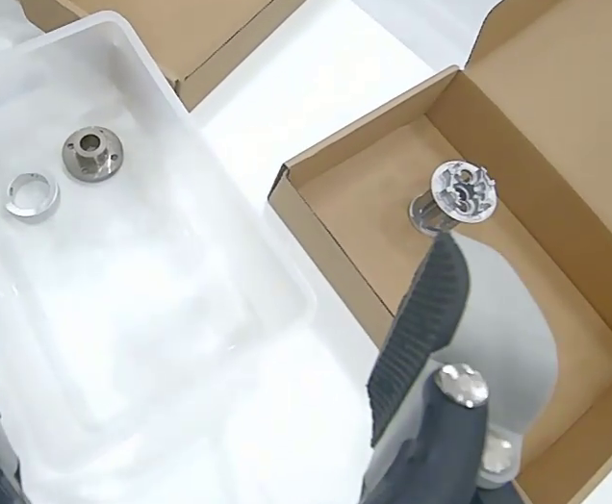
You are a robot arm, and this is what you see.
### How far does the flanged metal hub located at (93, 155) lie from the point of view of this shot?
37.8 centimeters

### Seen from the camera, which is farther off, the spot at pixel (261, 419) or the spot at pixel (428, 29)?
the spot at pixel (428, 29)

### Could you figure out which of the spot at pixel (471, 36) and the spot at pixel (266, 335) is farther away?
the spot at pixel (471, 36)

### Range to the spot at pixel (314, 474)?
38.5 centimeters

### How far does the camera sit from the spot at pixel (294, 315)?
38.6 centimeters

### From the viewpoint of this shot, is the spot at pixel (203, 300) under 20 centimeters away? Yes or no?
no

